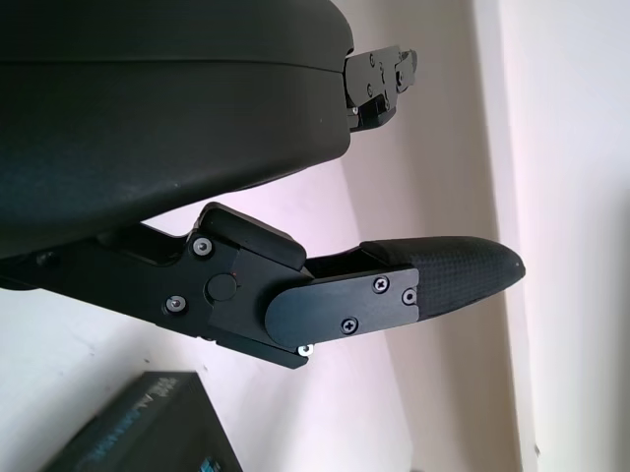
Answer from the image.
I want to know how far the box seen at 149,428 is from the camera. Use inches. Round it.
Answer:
6 inches
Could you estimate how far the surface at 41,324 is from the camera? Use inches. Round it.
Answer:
6 inches
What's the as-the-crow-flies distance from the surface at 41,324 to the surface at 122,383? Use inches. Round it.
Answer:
2 inches
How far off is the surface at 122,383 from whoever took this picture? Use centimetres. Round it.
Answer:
18 centimetres
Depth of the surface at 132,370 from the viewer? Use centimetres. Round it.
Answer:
19 centimetres
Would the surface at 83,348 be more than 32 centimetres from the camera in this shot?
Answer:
No
